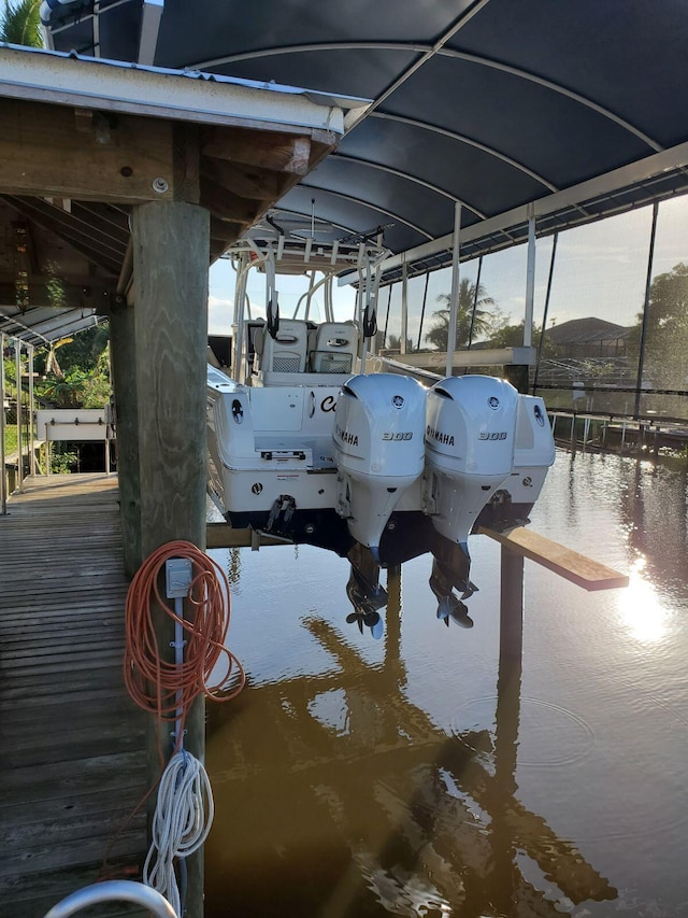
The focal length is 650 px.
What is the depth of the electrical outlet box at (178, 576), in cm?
214.3
